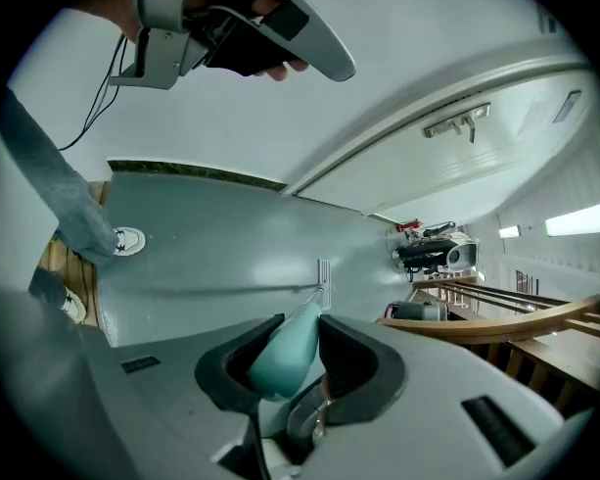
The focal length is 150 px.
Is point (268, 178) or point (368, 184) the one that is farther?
point (368, 184)

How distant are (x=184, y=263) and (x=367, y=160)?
1.276 metres

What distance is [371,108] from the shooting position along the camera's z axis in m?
0.507

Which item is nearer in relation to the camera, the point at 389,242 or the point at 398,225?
the point at 389,242

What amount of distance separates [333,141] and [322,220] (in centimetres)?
74.2

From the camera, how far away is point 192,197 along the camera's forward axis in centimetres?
74.0

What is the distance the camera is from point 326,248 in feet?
4.314

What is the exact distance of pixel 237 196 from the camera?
91.4 cm

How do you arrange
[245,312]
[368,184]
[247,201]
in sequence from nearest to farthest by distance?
[245,312] < [247,201] < [368,184]

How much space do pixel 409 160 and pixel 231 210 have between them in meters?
1.324

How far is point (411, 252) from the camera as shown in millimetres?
2300

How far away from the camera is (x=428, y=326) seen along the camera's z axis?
117.9cm

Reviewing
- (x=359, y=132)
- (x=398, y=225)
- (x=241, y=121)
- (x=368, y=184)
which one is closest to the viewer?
(x=241, y=121)

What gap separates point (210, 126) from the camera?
497mm

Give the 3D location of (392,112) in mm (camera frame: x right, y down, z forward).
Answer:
(438, -610, 503)

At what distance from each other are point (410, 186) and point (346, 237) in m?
0.886

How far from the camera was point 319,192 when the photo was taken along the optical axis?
1.234 m

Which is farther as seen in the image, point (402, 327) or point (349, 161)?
point (402, 327)

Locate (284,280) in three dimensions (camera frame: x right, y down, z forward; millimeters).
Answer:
(-108, 280, 996)

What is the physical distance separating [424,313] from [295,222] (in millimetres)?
2012

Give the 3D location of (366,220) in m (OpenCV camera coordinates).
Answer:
(0.908, -0.260, 1.911)

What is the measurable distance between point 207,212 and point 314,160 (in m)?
0.723

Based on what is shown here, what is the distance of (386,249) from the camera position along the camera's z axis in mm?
2141
